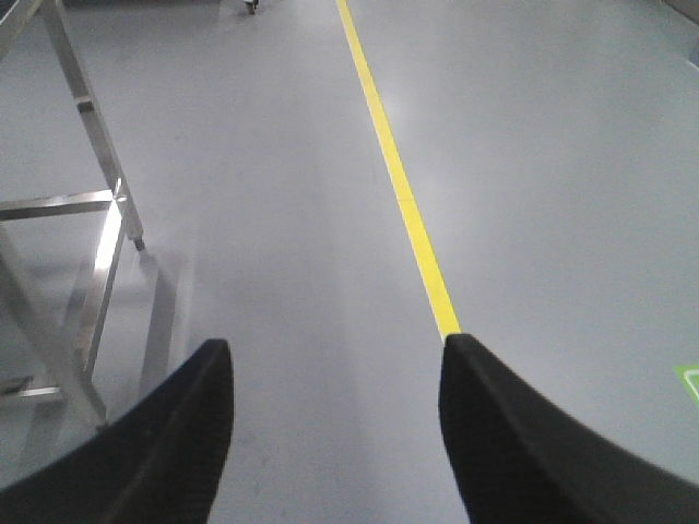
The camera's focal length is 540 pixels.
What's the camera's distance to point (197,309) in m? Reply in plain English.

I'd say 1.40 m.

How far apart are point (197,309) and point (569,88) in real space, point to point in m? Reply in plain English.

It's about 1.72 m.

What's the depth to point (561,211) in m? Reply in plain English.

Roughly 1.65 m from the viewpoint.

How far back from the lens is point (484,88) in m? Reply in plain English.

I'd estimate 2.21 m.

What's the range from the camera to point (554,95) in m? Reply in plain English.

Roughly 2.16 m.

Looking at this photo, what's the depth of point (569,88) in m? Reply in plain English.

Somewhere near 2.19 m.

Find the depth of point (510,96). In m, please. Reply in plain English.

2.16 m or so.

